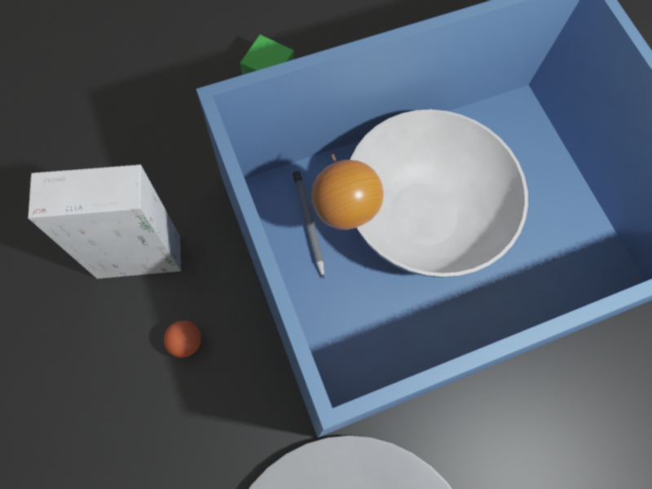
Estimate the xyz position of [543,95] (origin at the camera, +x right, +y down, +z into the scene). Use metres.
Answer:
(0.258, -0.177, 0.698)

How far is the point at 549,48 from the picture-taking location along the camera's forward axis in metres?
0.655

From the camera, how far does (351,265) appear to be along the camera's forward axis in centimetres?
63.1

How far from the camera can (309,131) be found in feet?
2.037

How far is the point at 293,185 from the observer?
2.168 ft

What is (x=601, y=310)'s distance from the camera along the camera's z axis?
450 mm

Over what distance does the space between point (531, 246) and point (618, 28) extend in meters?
0.231

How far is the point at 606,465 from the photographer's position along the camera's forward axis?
573 mm

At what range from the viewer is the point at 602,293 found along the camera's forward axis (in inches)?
24.83

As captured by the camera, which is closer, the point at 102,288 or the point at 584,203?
the point at 102,288

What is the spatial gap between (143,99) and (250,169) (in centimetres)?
16.7

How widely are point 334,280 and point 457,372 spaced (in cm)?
22.0

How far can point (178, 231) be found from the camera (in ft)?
2.100

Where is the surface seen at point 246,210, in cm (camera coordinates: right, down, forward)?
(-6.3, -2.7, 46.7)

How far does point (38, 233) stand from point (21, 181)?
0.224ft

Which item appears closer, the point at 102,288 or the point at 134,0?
the point at 102,288

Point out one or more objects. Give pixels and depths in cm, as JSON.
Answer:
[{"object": "pen", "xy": [309, 222], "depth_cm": 63.6}, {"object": "box", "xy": [106, 220], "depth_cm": 48.2}, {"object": "ball", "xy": [182, 339], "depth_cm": 56.5}, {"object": "bowl", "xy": [442, 193], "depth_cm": 66.0}]
